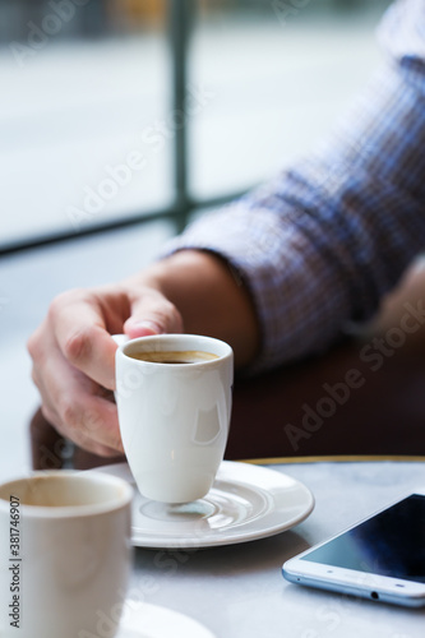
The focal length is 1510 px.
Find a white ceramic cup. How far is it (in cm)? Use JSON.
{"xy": [174, 414], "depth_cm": 78.0}
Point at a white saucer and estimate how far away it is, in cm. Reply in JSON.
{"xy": [221, 509], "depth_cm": 81.4}
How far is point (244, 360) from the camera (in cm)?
110.5
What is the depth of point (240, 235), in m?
1.114
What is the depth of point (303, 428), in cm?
108.8
